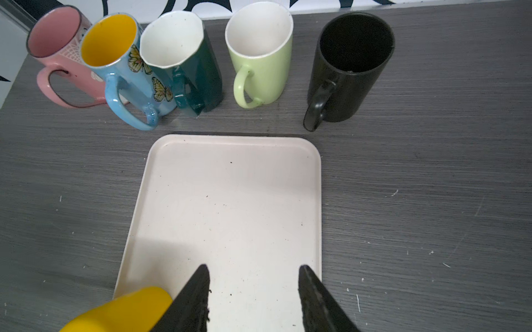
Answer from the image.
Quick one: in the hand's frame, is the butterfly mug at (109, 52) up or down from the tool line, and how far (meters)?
You'd move 0.107 m up.
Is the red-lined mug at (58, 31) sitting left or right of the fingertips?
For the red-lined mug at (58, 31), it's left.
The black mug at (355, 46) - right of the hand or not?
Yes
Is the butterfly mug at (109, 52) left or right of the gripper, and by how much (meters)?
0.207 m to the left, approximately.
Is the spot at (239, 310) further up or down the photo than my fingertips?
In the photo, the spot at (239, 310) appears further down.
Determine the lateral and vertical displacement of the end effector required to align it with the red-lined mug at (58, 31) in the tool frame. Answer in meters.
Shift 0.292 m to the left and 0.135 m up.
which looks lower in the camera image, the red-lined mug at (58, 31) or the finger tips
In the camera image, the finger tips appear lower than the red-lined mug at (58, 31).
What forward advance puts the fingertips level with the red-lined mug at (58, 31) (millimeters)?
Something like 281 mm.
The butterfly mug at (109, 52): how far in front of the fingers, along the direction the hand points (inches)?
10.1 in ahead.
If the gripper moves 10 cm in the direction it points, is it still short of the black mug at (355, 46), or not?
Yes
